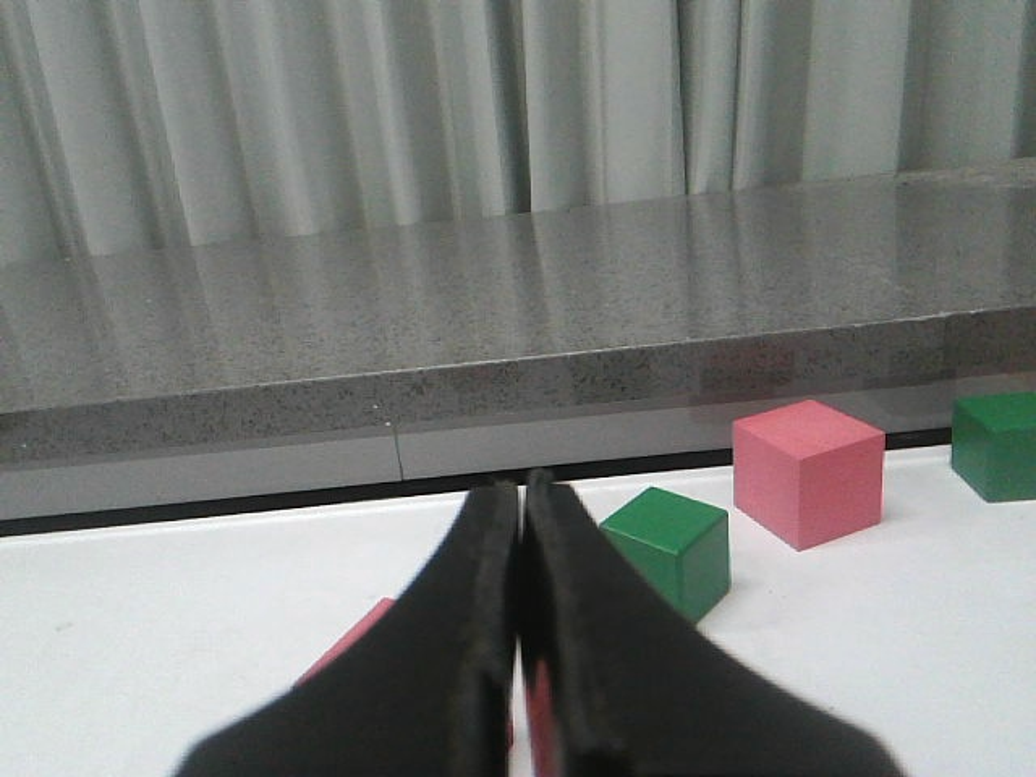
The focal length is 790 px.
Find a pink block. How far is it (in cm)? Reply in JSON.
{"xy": [806, 460], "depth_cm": 44.7}
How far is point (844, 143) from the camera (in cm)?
115.4
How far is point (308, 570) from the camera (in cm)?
50.4
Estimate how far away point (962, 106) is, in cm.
114.8
